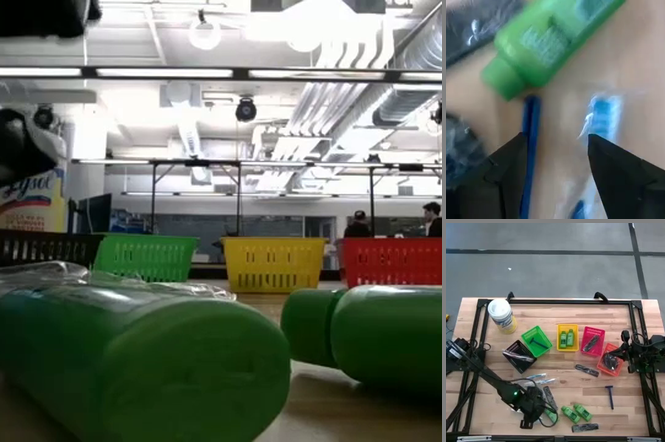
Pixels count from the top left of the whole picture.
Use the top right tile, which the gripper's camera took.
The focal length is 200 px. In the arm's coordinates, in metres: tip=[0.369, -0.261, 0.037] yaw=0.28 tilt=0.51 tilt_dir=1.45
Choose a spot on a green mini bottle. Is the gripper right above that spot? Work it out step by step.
Green mini bottle: at (546, 39)
Where the gripper would land: (547, 143)
Gap right in the image ≈ -0.008 m
Gap up in the image ≈ 0.056 m
Image right, in the arm's axes = (cos(yaw), sin(yaw)) = (cos(0.28), sin(0.28)) = (0.961, 0.276)
Image up, in the arm's axes = (-sin(yaw), cos(yaw)) = (-0.276, 0.961)
Move = gap right × image right + gap up × image up = -0.008 × (0.961, 0.276) + 0.056 × (-0.276, 0.961) = (-0.023, 0.052) m
New position = tip + move = (0.369, -0.261) + (-0.023, 0.052) = (0.346, -0.209) m
Distance to move = √((-0.023)² + 0.052²) = 0.057 m
Lined up (within 0.02 m)? 0.057 ≥ 0.02, so no
